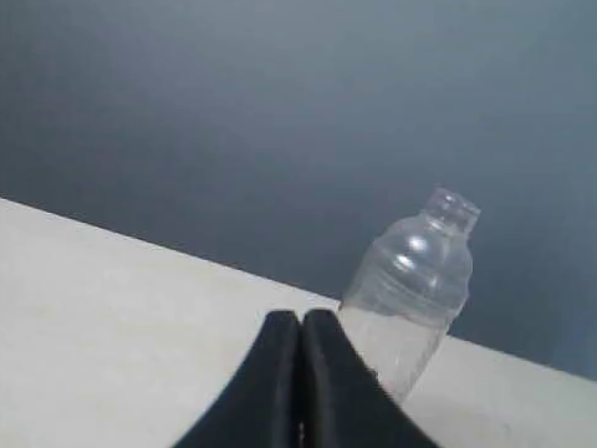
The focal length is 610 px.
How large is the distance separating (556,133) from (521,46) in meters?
0.19

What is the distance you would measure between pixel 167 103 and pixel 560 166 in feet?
2.38

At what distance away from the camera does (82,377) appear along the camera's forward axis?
1.542 ft

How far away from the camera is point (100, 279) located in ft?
1.99

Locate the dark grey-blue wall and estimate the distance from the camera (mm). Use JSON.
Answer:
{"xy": [209, 72], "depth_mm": 915}

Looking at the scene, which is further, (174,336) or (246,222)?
(246,222)

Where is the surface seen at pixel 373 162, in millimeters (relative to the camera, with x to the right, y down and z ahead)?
(128, -105, 1040)

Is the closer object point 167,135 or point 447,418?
point 447,418

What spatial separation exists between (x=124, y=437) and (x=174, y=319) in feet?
0.57

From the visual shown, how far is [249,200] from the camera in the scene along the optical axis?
1.02m

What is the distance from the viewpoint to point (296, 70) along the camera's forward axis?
37.02 inches

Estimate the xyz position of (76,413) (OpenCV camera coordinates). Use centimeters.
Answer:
(-15.5, 13.2, 43.5)

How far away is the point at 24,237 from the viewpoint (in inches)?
24.29

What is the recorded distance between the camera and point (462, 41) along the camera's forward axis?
3.219 ft

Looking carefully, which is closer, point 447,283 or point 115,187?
point 447,283

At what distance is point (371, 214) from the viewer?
42.69 inches

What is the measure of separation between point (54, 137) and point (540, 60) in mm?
796

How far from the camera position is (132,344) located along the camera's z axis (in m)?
0.54
